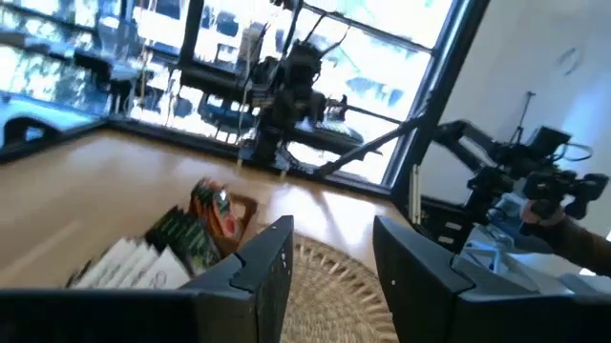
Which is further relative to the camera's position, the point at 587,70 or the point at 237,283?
the point at 587,70

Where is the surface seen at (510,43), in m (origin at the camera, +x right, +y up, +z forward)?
(1.344, 0.884, 2.035)

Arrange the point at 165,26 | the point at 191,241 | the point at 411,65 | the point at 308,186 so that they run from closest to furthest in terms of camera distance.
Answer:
the point at 191,241
the point at 308,186
the point at 165,26
the point at 411,65

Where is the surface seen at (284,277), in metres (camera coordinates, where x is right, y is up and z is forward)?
(-0.006, -0.025, 0.074)

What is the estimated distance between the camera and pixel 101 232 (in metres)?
0.34

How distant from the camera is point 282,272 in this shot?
2.82 inches

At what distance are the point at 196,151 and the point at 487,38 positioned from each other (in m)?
2.16

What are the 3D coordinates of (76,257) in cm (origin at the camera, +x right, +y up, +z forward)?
(-22.9, -8.1, 30.2)

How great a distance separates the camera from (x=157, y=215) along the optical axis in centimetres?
40.8

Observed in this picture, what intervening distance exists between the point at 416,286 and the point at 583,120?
284.1 cm

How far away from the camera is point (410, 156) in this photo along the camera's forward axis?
2.471 feet

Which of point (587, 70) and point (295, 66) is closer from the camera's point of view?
point (295, 66)

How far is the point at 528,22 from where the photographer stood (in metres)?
1.98

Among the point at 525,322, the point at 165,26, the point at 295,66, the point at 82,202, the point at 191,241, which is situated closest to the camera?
the point at 525,322

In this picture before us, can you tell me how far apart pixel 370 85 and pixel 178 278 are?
6.601 feet

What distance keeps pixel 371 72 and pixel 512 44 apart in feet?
3.14

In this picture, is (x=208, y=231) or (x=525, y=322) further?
(x=208, y=231)

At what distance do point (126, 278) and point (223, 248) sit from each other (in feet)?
0.43

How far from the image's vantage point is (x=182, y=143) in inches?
26.54

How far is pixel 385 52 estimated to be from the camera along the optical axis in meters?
1.99

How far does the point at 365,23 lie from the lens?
1.90 metres

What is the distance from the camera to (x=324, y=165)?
2.421 ft

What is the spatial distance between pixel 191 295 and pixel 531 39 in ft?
8.66
